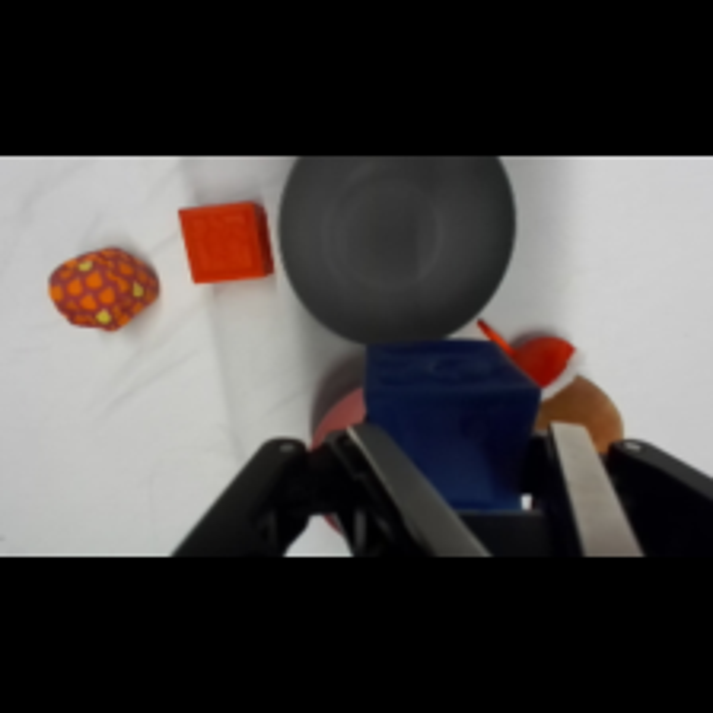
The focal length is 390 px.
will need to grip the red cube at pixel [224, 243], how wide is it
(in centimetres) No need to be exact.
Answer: 6
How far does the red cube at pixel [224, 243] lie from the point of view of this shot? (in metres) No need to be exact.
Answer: 0.29
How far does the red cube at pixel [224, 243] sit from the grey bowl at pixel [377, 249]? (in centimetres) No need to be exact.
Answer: 13
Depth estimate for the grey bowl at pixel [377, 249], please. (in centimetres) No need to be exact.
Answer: 33
